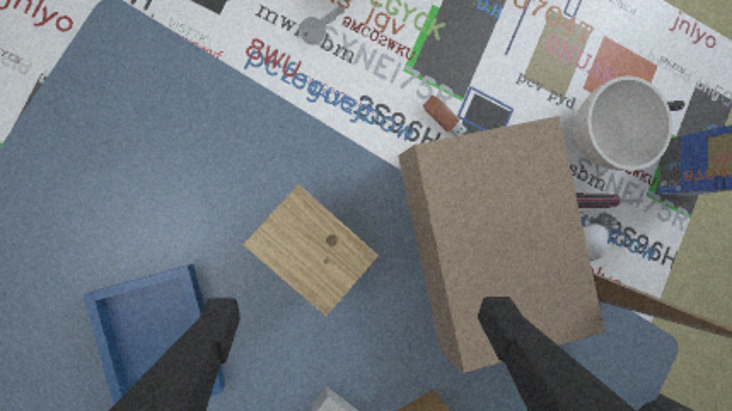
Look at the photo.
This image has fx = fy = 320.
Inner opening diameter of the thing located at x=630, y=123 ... 8 cm
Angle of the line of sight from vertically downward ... 11°
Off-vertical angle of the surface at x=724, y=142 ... 0°
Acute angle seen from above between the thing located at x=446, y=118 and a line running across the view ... 42°
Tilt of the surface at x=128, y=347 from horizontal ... 1°
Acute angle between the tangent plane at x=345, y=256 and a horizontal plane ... 0°
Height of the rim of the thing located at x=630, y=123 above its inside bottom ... 3 cm
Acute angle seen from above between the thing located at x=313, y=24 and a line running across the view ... 29°
